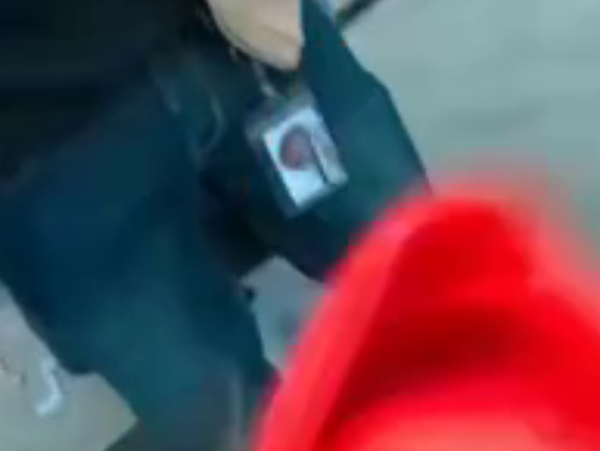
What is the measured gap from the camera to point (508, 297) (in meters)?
0.088

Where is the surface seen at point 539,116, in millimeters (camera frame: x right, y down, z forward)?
(474, -215, 2019)

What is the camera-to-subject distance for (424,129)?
2.118m

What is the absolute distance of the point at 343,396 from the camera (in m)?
0.085

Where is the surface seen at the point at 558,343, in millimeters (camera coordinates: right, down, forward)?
(22, 10, 88)

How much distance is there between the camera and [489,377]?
0.088 m

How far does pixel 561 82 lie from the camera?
2.071m

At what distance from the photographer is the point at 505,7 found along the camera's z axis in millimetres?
2346

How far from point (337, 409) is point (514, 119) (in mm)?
2013

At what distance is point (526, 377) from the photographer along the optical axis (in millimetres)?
88

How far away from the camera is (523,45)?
2217mm

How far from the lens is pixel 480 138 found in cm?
203.3

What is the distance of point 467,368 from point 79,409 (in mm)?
1898

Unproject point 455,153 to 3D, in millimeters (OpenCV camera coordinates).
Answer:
(307, -141, 2019)
